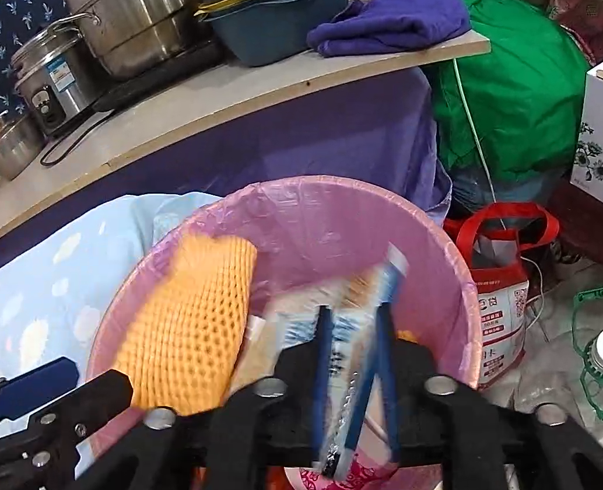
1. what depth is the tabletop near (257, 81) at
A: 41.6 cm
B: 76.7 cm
A: 41.6 cm
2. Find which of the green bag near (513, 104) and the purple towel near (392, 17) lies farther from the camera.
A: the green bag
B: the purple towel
A: the green bag
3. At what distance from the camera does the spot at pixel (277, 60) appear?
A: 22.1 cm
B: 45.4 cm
B: 45.4 cm
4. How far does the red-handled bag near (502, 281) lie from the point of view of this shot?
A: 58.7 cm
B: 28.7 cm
A: 58.7 cm
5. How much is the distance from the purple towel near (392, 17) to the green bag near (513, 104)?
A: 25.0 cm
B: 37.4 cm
A: 25.0 cm
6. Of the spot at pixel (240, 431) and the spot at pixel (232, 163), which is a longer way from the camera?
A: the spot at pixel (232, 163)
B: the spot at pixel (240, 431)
A: the spot at pixel (232, 163)
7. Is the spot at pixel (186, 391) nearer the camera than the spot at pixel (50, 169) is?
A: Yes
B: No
A: Yes
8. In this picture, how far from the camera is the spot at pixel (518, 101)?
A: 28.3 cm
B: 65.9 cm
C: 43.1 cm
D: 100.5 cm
C: 43.1 cm
